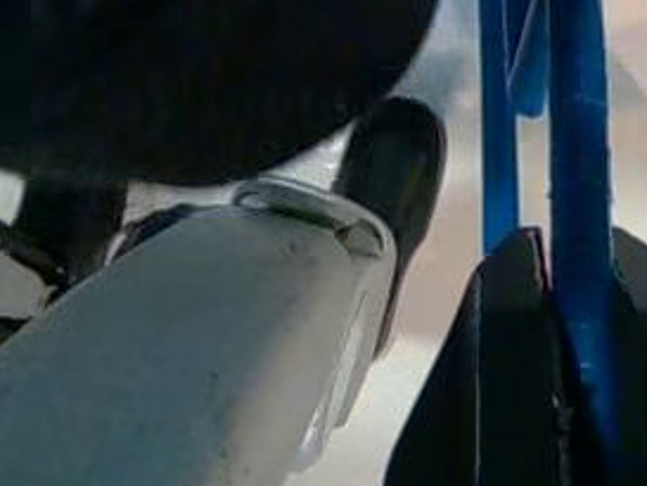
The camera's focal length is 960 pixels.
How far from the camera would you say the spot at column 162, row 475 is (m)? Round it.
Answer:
0.18
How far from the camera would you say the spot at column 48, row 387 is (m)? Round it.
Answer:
0.19
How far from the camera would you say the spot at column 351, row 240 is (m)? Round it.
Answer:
0.39
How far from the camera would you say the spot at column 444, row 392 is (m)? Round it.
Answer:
0.08
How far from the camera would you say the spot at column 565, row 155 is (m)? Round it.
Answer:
0.09
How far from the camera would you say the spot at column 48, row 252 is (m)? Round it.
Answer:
0.63
